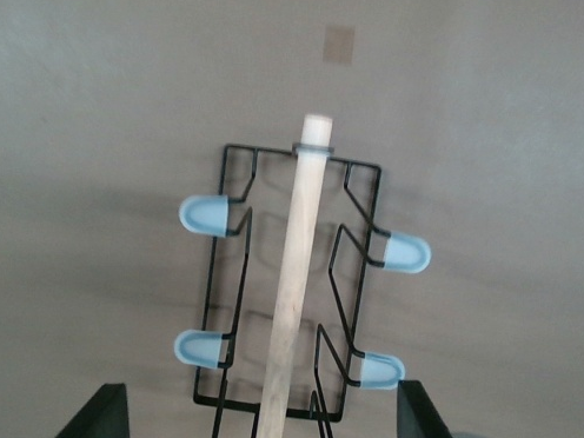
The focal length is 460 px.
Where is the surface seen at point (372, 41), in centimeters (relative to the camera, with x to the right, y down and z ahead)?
(6.6, -14.5, 37.0)

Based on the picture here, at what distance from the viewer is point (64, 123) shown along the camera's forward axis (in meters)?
0.380

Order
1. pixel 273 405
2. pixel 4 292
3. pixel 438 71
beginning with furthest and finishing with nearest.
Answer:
pixel 4 292
pixel 438 71
pixel 273 405

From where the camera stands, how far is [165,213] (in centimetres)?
38.9

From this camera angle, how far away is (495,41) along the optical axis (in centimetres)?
37.0

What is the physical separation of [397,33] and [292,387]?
317mm

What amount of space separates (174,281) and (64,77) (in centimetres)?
19.4

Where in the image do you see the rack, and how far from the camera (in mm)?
(333, 415), 410 mm

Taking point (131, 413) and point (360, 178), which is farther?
point (131, 413)

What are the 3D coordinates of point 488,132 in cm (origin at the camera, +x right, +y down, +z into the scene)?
(16.4, -7.2, 37.9)

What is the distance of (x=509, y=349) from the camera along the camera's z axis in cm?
40.2

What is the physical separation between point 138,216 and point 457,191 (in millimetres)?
272

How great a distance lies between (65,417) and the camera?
1.355ft

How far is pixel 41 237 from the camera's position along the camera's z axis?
392 mm

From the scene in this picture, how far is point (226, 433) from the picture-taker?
1.361 ft

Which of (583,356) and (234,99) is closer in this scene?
(234,99)

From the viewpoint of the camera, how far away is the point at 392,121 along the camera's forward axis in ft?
1.241

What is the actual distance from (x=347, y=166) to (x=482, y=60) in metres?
0.140
